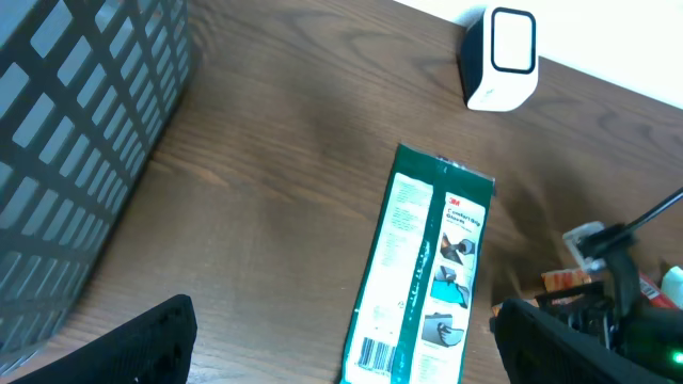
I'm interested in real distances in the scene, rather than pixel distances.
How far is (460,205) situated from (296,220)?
0.687ft

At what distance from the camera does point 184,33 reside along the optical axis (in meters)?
0.32

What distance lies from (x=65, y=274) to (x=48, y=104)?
161 mm

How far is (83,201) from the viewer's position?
0.835 ft

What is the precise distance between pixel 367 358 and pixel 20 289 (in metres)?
0.29

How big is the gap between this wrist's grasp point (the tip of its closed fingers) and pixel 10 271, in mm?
218

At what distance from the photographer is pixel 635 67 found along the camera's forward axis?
569 millimetres

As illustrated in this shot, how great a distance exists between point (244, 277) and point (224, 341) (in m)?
0.06

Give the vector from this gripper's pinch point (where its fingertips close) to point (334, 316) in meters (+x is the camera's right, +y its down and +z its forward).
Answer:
(-0.010, 0.100, 0.281)

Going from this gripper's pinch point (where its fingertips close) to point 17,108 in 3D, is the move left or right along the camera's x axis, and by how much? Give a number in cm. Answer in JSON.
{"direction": "left", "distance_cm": 15.0}

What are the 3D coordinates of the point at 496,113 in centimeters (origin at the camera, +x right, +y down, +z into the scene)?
(22.8, -11.9, 51.8)

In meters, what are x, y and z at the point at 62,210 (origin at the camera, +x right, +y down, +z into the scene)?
(-0.190, 0.012, 0.231)

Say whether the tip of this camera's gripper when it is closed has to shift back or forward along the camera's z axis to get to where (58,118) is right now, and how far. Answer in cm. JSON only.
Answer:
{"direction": "forward", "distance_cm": 9.4}

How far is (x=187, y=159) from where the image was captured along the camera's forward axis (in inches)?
15.22

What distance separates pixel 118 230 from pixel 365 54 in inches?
14.76

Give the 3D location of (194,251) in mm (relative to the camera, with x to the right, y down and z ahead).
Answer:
(-157, 61, 361)

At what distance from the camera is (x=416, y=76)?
50.0 centimetres

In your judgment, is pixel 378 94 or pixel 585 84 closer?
pixel 378 94

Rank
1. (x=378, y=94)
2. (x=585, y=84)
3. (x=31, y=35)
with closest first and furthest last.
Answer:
(x=31, y=35) → (x=378, y=94) → (x=585, y=84)

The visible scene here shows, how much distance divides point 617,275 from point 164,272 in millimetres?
415

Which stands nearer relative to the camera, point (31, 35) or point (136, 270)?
point (31, 35)

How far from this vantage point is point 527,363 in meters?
0.08

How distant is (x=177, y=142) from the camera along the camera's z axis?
38.9 centimetres

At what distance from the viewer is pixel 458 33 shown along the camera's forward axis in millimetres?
546

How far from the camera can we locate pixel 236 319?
352 mm

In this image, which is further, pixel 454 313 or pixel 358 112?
pixel 358 112

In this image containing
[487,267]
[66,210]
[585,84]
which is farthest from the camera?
[585,84]
